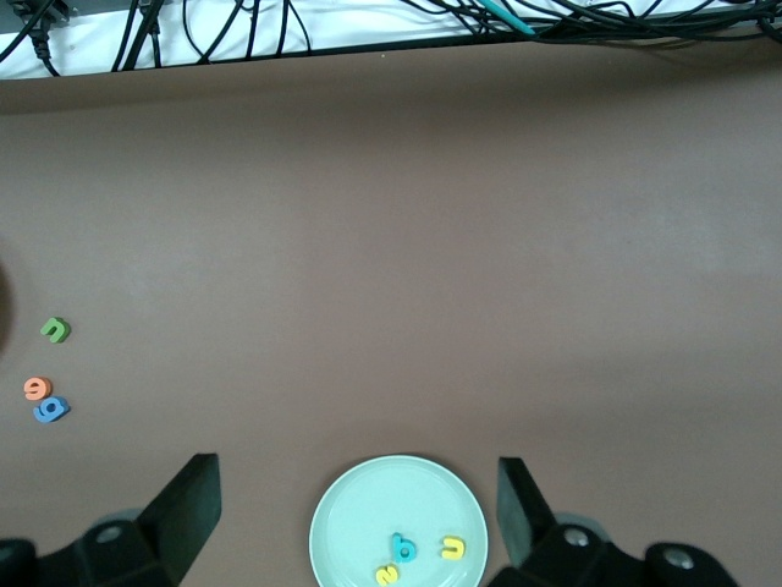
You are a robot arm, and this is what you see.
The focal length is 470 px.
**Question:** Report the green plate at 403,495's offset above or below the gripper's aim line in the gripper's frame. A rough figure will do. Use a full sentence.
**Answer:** The up/down move of the end effector in its own frame that lines it up with the green plate at 403,495 is 213 mm down.

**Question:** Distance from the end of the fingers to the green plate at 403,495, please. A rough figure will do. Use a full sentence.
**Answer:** Measured from the fingertips, the green plate at 403,495 is 416 mm away.

